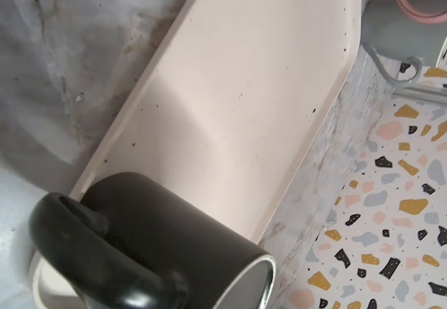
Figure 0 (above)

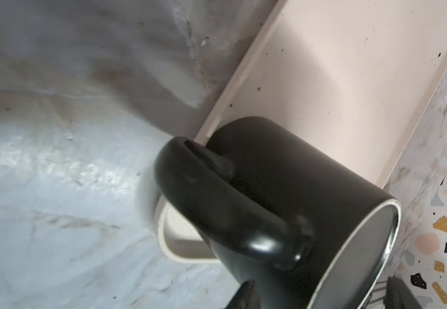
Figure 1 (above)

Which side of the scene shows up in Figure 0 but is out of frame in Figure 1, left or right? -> right
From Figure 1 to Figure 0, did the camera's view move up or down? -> up
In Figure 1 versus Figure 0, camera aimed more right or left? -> left
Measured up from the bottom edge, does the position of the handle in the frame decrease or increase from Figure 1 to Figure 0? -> decrease
